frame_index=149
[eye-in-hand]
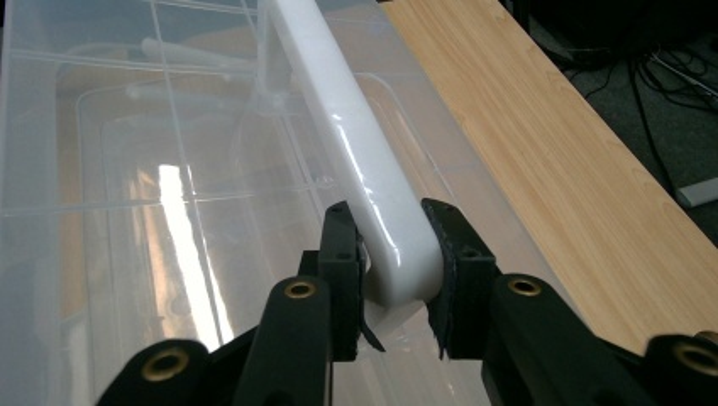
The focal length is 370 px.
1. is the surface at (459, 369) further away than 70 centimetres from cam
No.
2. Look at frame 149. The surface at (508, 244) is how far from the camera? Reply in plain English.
The surface at (508, 244) has a depth from the camera of 35.8 centimetres.
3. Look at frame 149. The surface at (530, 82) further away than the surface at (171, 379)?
Yes.
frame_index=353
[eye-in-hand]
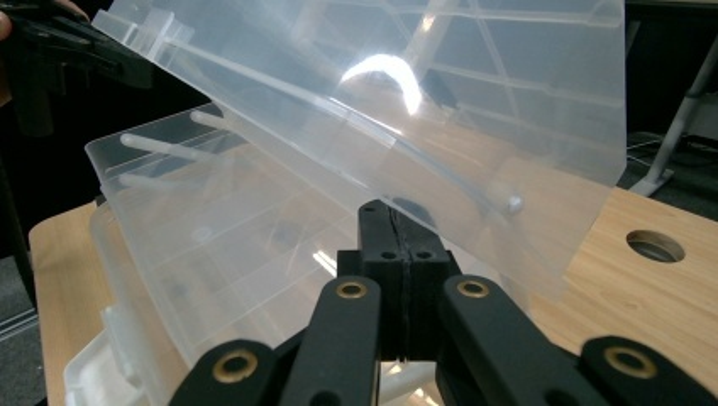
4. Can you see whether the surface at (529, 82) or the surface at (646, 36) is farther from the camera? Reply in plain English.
Of the two, the surface at (529, 82) and the surface at (646, 36), the farther is the surface at (646, 36).
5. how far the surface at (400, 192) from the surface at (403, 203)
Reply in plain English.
The distance of the surface at (400, 192) from the surface at (403, 203) is about 0.3 centimetres.
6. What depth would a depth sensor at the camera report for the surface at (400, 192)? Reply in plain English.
The surface at (400, 192) sits 9.0 centimetres from the camera.
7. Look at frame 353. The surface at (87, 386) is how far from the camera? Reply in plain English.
As far as I can tell, the surface at (87, 386) is 22.7 centimetres from the camera.
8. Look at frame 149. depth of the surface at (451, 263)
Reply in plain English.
The depth of the surface at (451, 263) is 7.8 centimetres.
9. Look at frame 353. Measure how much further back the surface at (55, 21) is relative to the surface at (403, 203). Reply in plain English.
How much farther the surface at (55, 21) is than the surface at (403, 203) from the camera: 18.6 centimetres.
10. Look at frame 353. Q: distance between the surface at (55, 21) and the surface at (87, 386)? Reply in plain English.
The direct distance between the surface at (55, 21) and the surface at (87, 386) works out to 26.4 centimetres.
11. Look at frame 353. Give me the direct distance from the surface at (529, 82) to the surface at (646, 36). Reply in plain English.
Taking depth into account, the surface at (529, 82) and the surface at (646, 36) are 211.7 centimetres apart.
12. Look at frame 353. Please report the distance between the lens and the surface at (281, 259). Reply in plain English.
The range from the camera to the surface at (281, 259) is 30.0 centimetres.
